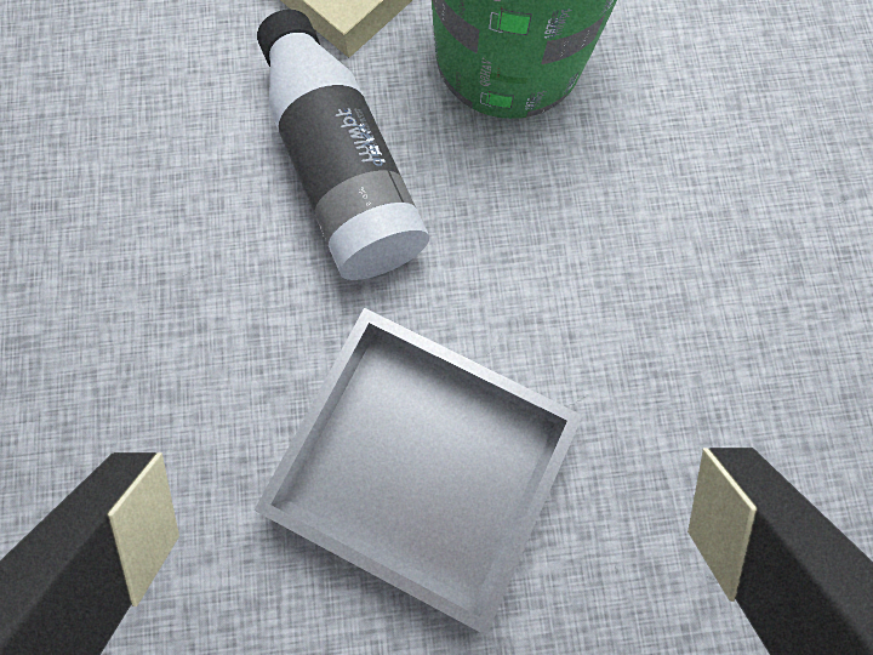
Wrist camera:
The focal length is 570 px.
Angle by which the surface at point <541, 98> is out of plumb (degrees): 4
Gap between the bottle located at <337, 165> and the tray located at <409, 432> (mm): 21
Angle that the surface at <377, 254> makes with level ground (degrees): 90
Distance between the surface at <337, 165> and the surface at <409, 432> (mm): 131
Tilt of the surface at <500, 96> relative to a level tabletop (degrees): 86
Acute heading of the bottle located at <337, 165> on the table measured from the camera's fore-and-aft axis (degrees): 26
